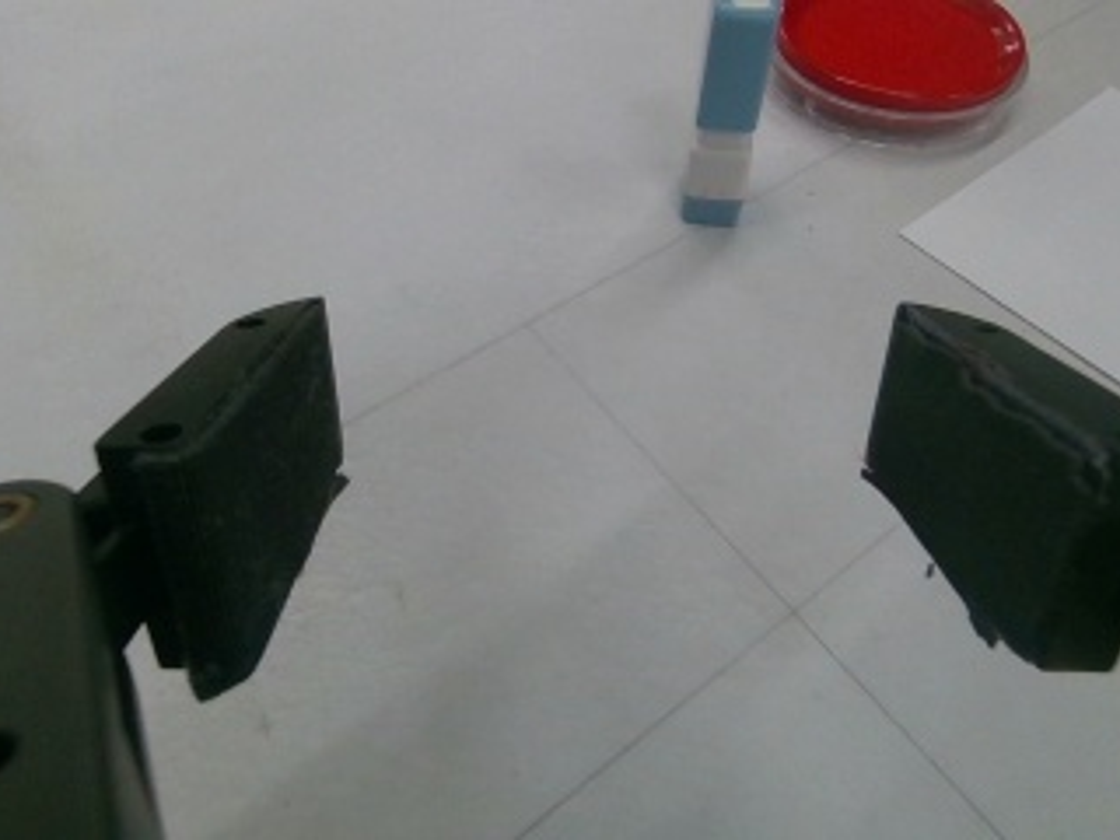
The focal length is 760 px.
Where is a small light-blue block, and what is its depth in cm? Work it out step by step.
Position in the image: (722, 92)
Edge pixels: (709, 60), (768, 69)
Span in pixels = sqrt((768 - 709)^2 + (69 - 60)^2) = 60 px
Actual span: about 1.4 cm
Distance = focal length * actual span / span in pixels = 760 * 1.4 / 60 = 17.7 cm
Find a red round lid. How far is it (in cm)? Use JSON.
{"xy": [897, 54], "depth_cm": 23.2}
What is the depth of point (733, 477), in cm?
16.6
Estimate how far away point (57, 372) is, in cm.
18.1
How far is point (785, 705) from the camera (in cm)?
13.9
